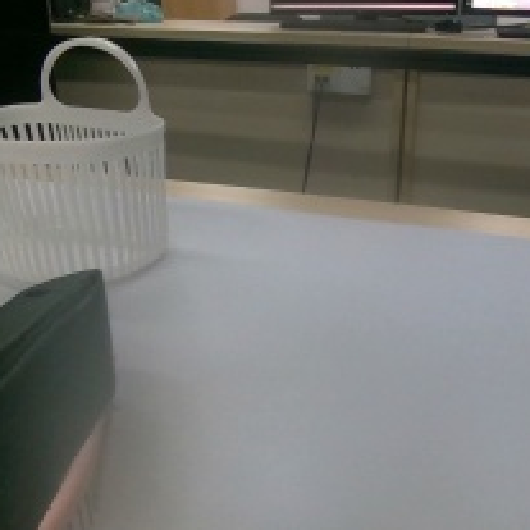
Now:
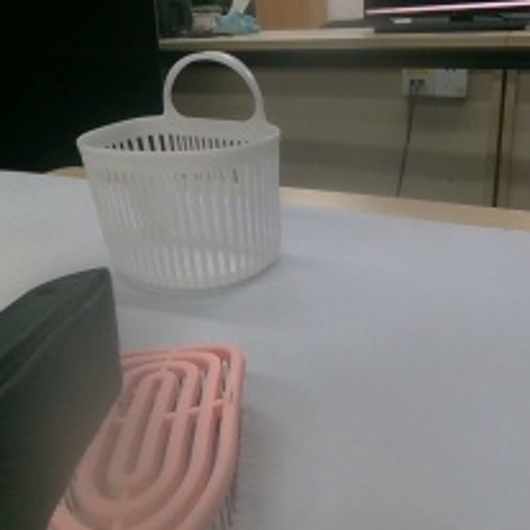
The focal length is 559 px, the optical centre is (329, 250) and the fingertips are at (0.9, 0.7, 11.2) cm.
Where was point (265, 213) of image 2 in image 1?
[149, 206]
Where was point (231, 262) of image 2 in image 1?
[114, 257]
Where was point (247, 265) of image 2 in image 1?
[131, 259]
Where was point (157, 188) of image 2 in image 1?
[31, 179]
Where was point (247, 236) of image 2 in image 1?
[130, 230]
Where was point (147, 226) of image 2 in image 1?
[20, 219]
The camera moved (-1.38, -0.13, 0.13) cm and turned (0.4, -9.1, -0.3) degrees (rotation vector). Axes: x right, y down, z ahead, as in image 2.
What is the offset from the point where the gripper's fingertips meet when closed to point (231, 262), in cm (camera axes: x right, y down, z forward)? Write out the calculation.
Match in image 1: (114, 257)
Lens distortion: small, but the parallax is too slight for a reliable depth
Depth by eye ≈ 36.0 cm
Right of the camera = (x - centre x) · depth / focal length = (231 - 329) · 36.0 / 559 = -6.3 cm
Down from the camera = (y - centre y) · depth / focal length = (262 - 250) · 36.0 / 559 = 0.8 cm
From the fingertips = (right, down, depth) - fingertips = (-6.3, 0.8, 36.0) - (0.9, 0.7, 11.2) = (-7.2, 0.1, 24.8) cm
Is that point where the fingertips would close? no
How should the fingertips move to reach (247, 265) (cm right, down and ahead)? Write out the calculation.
Match in image 1: (131, 259)
Lens distortion: small
With the camera's turn undone = (131, 259) rotated by (-0.4, 9.1, 0.3) degrees = (226, 262)
Disparity in x = 226 - 247 = -21 px
Pixels from centre = 226 - 329 = -103 px
Depth = (focal length · move right - pixels from centre · move ahead) / disparity = (559 · (-1.38) - (-103) · 0.13) / (-21) = (-771.42 - (-13.39)) / (-21) = -758.03 / (-21) = 36.1 cm
Right of the camera = (x - centre x) · depth / focal length = (247 - 329) · 36.1 / 559 = -5.3 cm
Down from the camera = (y - centre y) · depth / focal length = (265 - 250) · 36.1 / 559 = 1.0 cm
From the fingertips = (right, down, depth) - fingertips = (-5.3, 1.0, 36.1) - (0.9, 0.7, 11.2) = (-6.2, 0.3, 24.9) cm
Is that point where the fingertips would close? no
